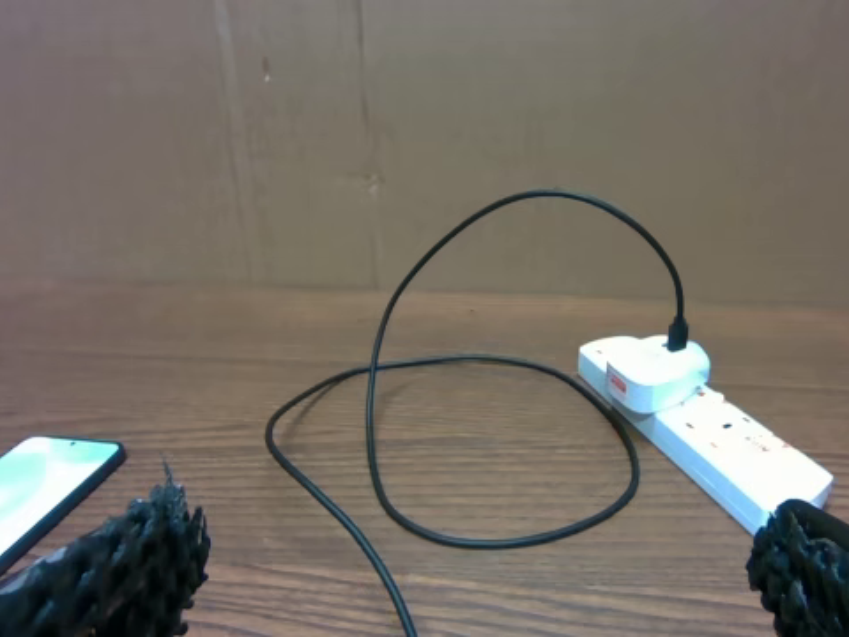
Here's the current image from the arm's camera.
forward reach from fingertips to the phone: 18.4 centimeters
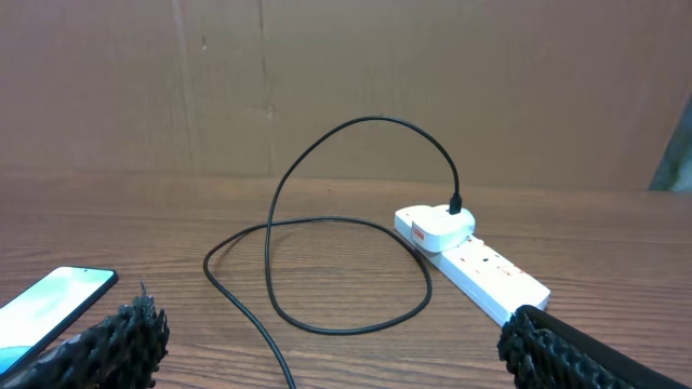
forward reach from fingertips to the phone: 18.4 centimeters
